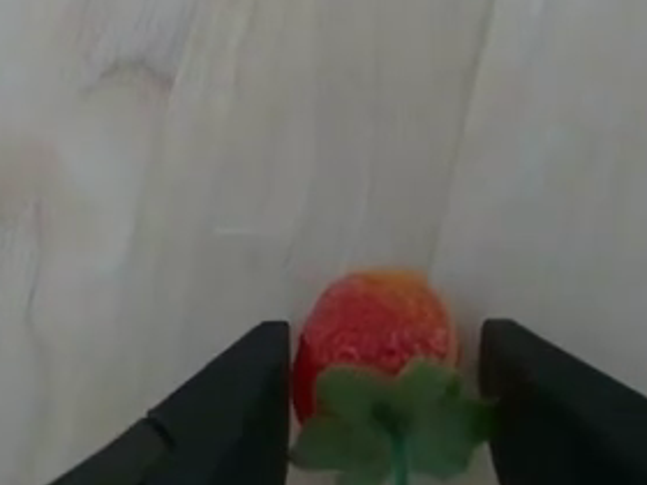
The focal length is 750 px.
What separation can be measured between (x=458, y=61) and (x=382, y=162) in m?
0.020

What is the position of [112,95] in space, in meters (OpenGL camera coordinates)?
(-0.034, 0.024, -0.121)

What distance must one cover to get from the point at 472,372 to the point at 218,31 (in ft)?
0.218

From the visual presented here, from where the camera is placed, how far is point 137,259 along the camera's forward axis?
11.7cm

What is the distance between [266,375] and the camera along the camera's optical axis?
0.283 feet

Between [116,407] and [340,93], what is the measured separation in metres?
0.060

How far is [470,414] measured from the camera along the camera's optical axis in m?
0.104

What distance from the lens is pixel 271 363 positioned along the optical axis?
90 mm

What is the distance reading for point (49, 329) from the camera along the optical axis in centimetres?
11.8

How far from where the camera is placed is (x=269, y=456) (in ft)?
0.281

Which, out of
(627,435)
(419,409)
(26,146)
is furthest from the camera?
(26,146)

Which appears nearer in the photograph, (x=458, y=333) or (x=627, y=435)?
(x=627, y=435)

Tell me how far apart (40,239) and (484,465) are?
0.077 meters

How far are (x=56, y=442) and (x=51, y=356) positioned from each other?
0.013m

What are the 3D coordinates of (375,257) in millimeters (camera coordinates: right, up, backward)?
(8, -2, -113)

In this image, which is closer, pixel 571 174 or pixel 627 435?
pixel 627 435

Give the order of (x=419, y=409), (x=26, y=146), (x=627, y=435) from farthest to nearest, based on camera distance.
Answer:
1. (x=26, y=146)
2. (x=419, y=409)
3. (x=627, y=435)

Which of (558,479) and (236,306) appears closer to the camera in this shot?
(558,479)

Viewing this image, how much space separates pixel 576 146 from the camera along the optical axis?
4.40 inches

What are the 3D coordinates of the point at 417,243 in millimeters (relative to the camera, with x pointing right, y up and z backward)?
(14, 0, -113)

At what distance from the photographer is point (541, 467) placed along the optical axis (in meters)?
0.084

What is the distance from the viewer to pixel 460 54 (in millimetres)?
115
